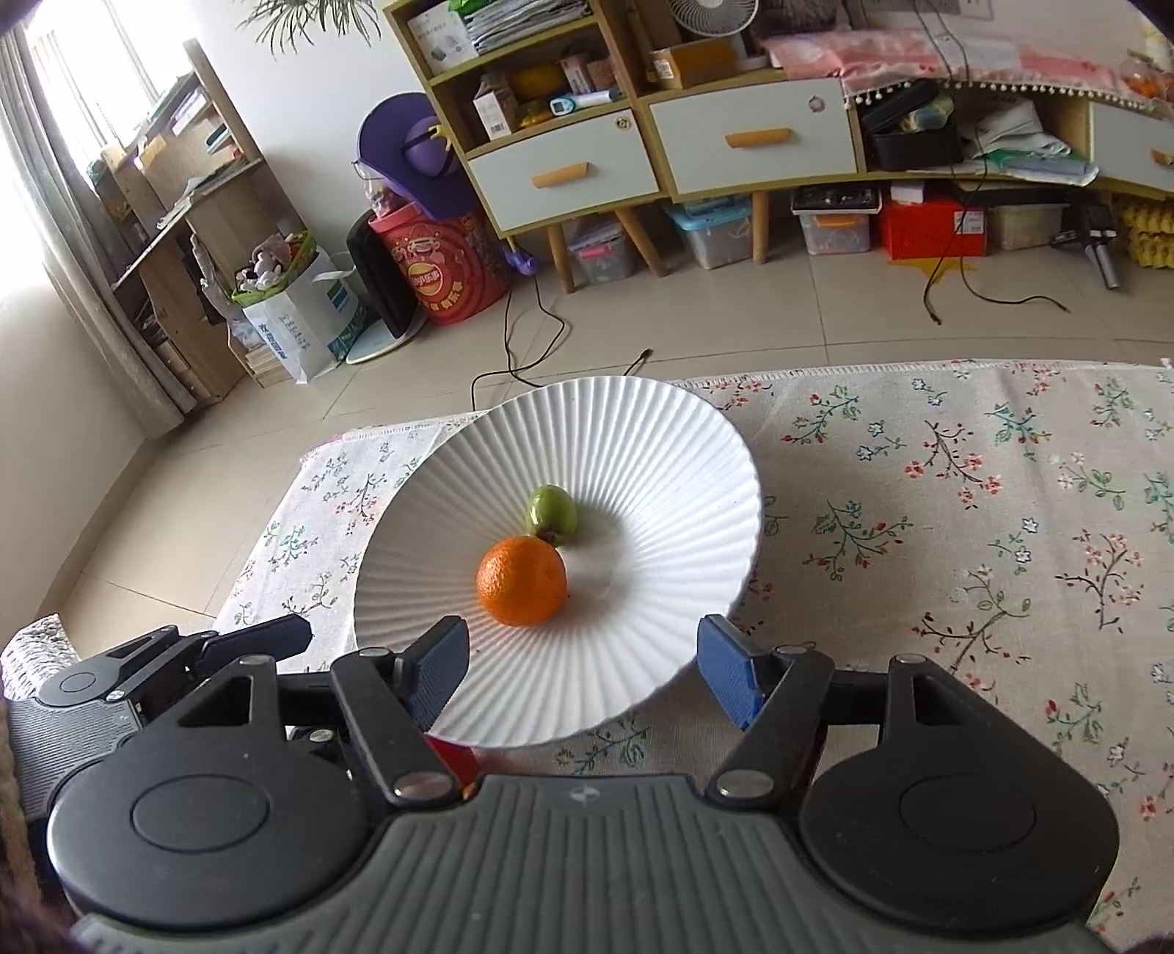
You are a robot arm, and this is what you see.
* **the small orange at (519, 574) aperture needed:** 4.1 cm
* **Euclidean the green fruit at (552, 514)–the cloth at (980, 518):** 21.3 cm
